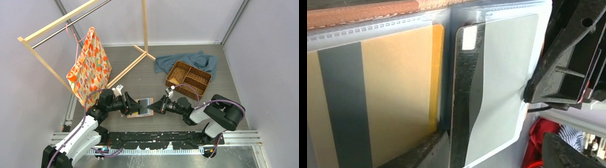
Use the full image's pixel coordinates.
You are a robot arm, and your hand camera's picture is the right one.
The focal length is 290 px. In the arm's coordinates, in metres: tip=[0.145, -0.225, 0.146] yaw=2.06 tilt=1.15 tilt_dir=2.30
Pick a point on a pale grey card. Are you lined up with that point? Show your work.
Pale grey card: pixel (503, 82)
Spot straight below the gripper: (474, 124)
Gap right in the picture: about 0.021 m
Gap up in the picture: about 0.017 m
Picture right, in the arm's axes = (cos(yaw), sin(yaw)) = (cos(2.06), sin(2.06)) = (-0.470, 0.883)
Picture up, in the arm's axes = (-sin(yaw), cos(yaw)) = (-0.883, -0.470)
Move = gap right * picture right + gap up * picture up = 0.021 * (-0.470, 0.883) + 0.017 * (-0.883, -0.470) = (-0.025, 0.011) m
New position = tip + move = (0.145, -0.225) + (-0.025, 0.011) = (0.120, -0.214) m
Length of the move = sqrt((-0.025)^2 + 0.011^2) = 0.027 m
Lined up (within 0.02 m)? 0.027 >= 0.02, so no
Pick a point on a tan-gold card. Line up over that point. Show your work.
Tan-gold card: pixel (384, 108)
Spot straight below the gripper: (474, 124)
Gap right in the picture: about -0.039 m
Gap up in the picture: about 0.035 m
Picture right, in the arm's axes = (cos(yaw), sin(yaw)) = (cos(2.06), sin(2.06)) = (-0.470, 0.883)
Picture up, in the arm's axes = (-sin(yaw), cos(yaw)) = (-0.883, -0.470)
Move = gap right * picture right + gap up * picture up = -0.039 * (-0.470, 0.883) + 0.035 * (-0.883, -0.470) = (-0.013, -0.051) m
New position = tip + move = (0.145, -0.225) + (-0.013, -0.051) = (0.132, -0.276) m
Length of the move = sqrt((-0.013)^2 + (-0.051)^2) = 0.053 m
Already lined up (within 0.02 m)? 0.053 >= 0.02, so no
